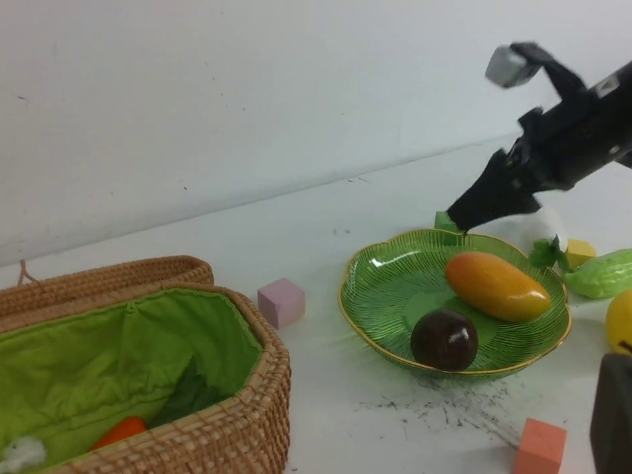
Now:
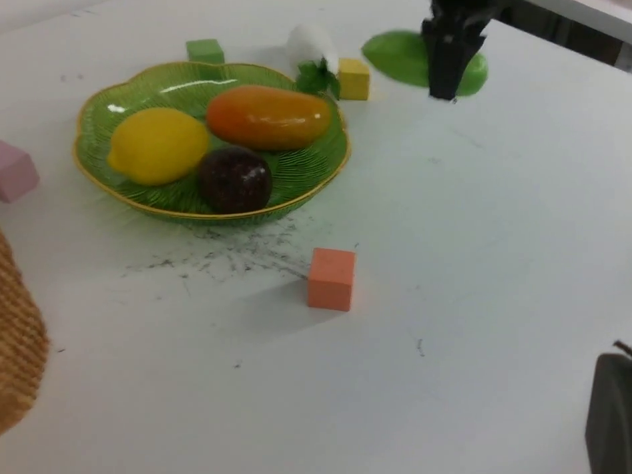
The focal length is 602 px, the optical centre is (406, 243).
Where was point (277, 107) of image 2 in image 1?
[507, 279]
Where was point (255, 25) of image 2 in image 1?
hidden
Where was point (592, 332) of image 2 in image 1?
out of view
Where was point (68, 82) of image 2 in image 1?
[338, 235]
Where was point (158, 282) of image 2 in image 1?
[383, 421]
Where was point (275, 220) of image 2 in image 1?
[490, 381]
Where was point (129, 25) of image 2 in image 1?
[389, 192]
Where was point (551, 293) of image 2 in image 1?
out of view
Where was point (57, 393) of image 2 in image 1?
out of view
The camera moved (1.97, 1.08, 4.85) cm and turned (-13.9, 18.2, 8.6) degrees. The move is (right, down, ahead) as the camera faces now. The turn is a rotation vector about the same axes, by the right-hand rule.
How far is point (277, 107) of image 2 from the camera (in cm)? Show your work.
Match in image 1: (507, 279)
Lens distortion: small
Without the rotation = (507, 279) rotated by (13.9, -18.2, -8.6) degrees = (307, 130)
Shift in x = 307 - 277 = 30 px
Pixels from centre = 307 - 406 = -99 px
Depth = (focal length * move right - pixels from centre * move ahead) / shift = (602 * 1.97 - (-99) * 4.85) / 30 = (1185.94 - (-480.15)) / 30 = 1666.09 / 30 = 55.5 cm
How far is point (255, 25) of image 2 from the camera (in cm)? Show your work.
Match in image 1: hidden, so can't triangulate
Estimated depth: about 78.2 cm
